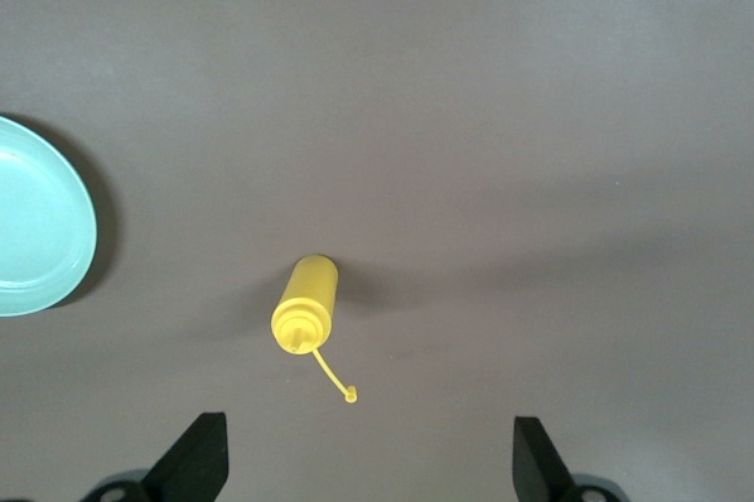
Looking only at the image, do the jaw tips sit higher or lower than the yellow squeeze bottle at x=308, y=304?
lower
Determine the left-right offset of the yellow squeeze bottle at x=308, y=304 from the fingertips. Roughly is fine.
left 3 inches
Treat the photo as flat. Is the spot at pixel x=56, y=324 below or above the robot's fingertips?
above
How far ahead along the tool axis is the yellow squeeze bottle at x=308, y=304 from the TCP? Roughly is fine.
9 inches
